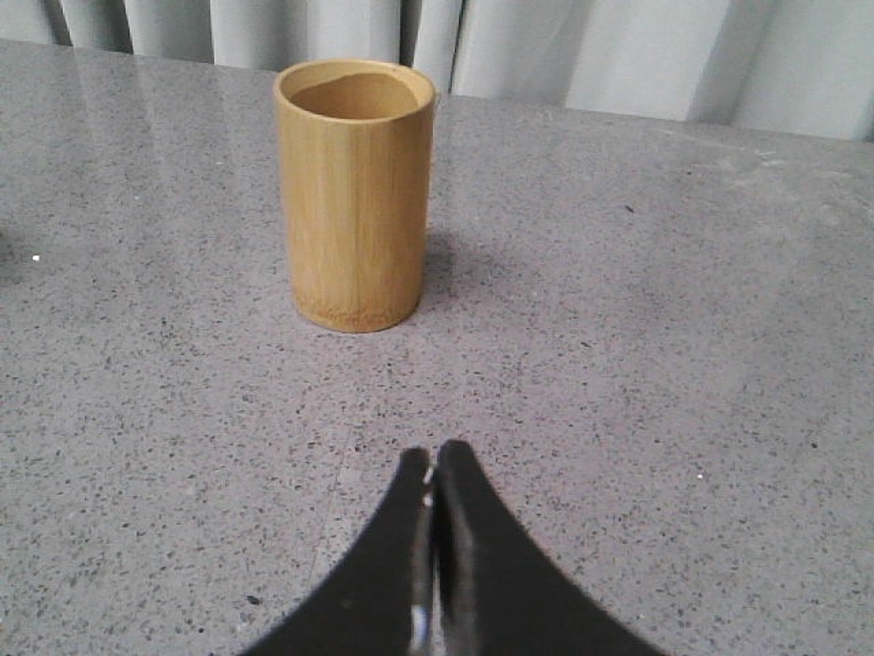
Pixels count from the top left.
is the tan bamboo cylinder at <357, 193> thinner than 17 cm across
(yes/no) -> yes
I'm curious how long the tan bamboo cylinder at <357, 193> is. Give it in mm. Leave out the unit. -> 151
